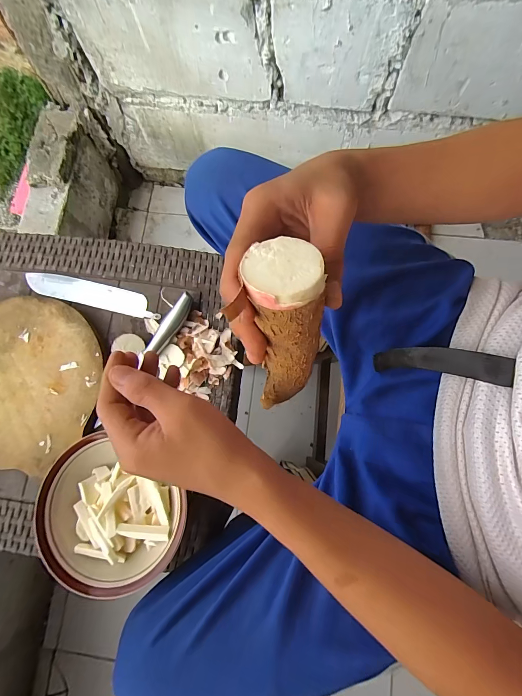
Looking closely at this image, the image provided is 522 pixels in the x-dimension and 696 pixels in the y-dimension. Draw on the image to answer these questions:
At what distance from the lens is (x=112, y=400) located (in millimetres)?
225

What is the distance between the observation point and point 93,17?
61.3 cm

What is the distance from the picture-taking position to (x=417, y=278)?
12.65 inches

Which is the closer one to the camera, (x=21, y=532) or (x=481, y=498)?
(x=481, y=498)

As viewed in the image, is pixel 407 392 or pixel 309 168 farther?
pixel 407 392

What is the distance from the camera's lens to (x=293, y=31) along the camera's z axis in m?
0.599

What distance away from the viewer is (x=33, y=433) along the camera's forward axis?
1.423 feet

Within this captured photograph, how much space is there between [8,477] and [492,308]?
2.023ft

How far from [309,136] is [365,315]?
68.2 centimetres

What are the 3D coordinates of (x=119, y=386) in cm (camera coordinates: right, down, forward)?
(-9.5, 2.6, 22.0)

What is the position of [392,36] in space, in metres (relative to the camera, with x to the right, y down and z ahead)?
(0.237, -0.562, 0.586)

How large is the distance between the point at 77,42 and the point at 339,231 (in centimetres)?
82.9

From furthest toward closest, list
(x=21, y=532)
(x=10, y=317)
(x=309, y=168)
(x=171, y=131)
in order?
(x=171, y=131) > (x=10, y=317) > (x=21, y=532) > (x=309, y=168)

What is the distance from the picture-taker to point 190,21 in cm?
60.2

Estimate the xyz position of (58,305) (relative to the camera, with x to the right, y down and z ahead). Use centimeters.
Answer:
(-29.2, -6.1, 46.9)

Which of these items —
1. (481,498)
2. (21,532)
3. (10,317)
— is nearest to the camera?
(481,498)

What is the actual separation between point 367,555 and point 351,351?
0.197 meters

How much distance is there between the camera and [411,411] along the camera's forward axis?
1.035 feet

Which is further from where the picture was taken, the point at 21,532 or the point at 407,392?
the point at 21,532

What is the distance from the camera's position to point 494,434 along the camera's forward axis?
0.836 ft

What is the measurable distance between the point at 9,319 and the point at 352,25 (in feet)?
2.472

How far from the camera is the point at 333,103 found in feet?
2.382

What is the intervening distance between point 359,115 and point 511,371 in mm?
736
